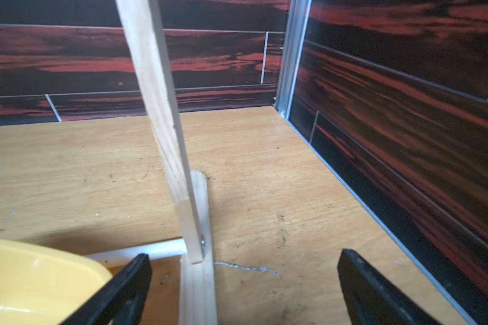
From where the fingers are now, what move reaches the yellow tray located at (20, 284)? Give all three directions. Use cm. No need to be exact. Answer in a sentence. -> The yellow tray located at (20, 284) is 17 cm to the left, 6 cm down and 3 cm forward.
